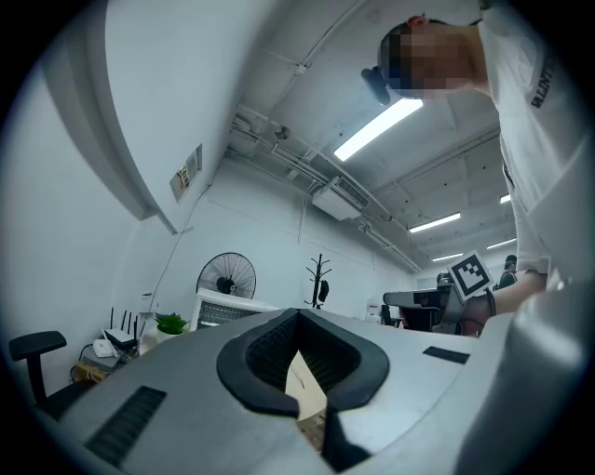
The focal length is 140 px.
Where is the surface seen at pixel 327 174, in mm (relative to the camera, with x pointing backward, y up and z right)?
(-2436, 1173, 550)

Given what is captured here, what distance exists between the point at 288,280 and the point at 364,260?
2.221 meters

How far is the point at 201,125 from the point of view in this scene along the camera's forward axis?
35.93 inches

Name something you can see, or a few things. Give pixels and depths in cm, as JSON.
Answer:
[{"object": "oven", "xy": [227, 310], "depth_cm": 76.1}]

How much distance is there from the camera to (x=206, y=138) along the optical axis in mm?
1144

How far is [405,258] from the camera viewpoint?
13.874ft

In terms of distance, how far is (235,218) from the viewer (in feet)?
6.752

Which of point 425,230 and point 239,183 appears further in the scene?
point 425,230

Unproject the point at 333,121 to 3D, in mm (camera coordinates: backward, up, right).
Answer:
(-1560, 1592, 493)

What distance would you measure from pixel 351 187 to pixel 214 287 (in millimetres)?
2579

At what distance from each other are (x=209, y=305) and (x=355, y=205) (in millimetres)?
2739

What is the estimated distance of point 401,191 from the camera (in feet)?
8.143

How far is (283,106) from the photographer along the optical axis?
145.6 cm

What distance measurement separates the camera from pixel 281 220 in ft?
8.147

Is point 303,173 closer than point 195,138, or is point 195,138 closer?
point 195,138

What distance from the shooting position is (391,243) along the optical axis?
11.299ft

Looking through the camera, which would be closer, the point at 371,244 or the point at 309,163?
the point at 309,163

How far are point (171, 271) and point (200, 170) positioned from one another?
4.382 feet
